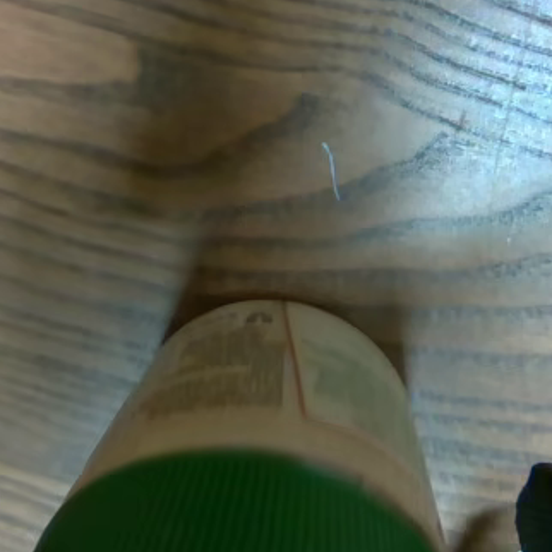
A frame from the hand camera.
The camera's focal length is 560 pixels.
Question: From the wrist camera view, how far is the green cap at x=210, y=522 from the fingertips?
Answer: The fingertips are 3.2 centimetres from the green cap at x=210, y=522.

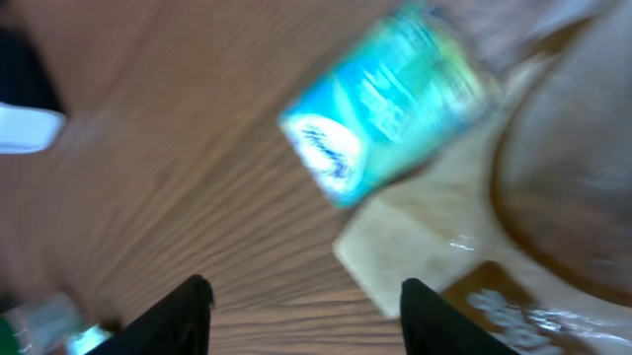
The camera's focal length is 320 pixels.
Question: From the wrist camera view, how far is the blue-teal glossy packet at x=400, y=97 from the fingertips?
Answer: The fingertips are 7.3 centimetres from the blue-teal glossy packet at x=400, y=97.

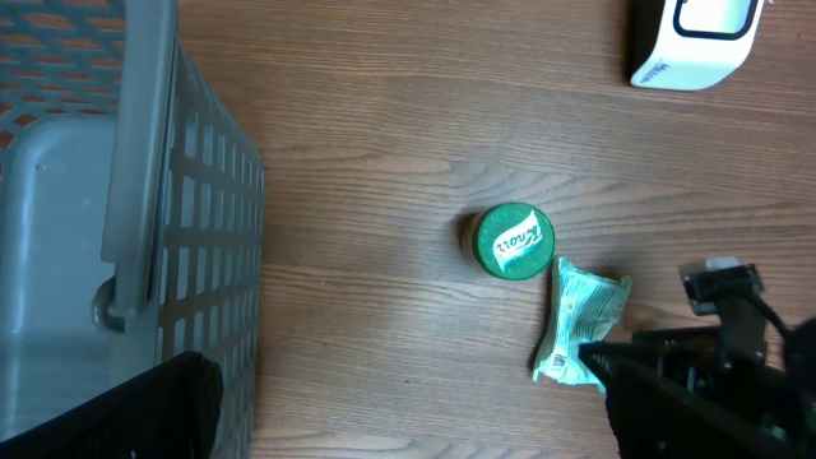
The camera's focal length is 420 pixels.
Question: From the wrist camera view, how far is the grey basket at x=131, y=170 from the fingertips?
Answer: The fingertips are 12.5 centimetres from the grey basket at x=131, y=170.

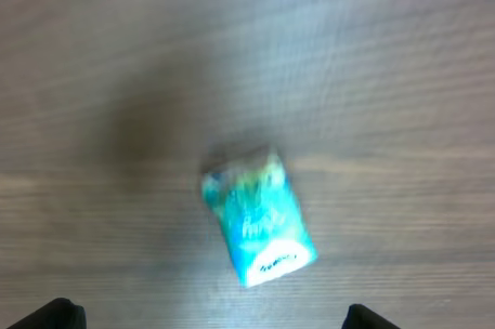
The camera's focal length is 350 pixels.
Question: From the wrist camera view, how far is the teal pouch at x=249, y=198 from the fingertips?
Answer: The fingertips are 11.7 centimetres from the teal pouch at x=249, y=198.

